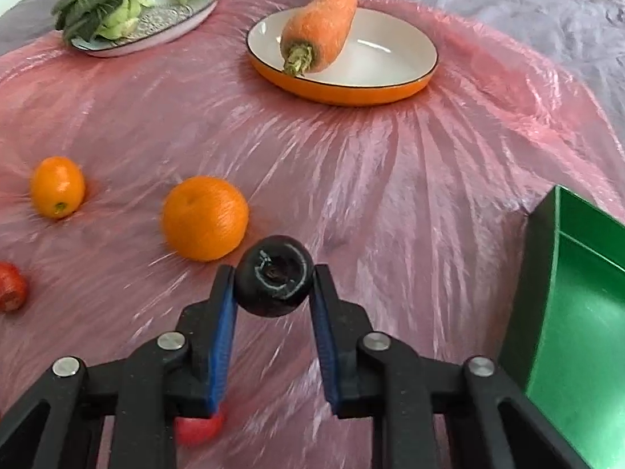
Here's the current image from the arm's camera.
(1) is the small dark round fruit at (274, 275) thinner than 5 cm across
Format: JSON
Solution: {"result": true}
